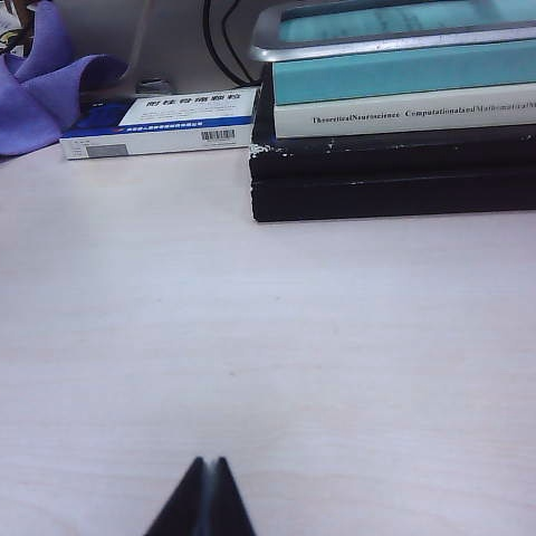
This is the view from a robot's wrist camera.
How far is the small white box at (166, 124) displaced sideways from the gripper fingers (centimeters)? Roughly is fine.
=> 9cm to the left
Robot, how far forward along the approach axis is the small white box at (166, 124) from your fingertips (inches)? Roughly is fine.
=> 16in
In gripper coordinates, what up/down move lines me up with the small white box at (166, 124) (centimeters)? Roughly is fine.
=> 6cm down
